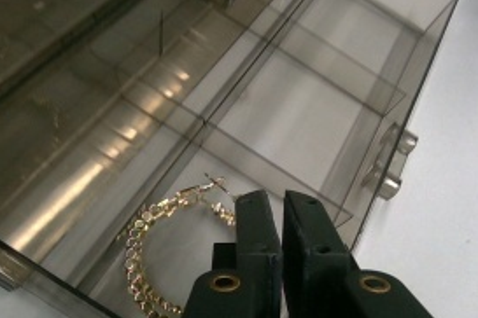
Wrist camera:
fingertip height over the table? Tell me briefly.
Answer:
The tips are 1.4 inches up.
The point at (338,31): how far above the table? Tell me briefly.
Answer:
It's 0.0 inches up.
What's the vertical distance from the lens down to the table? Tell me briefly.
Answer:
The camera is at 5.5 inches.
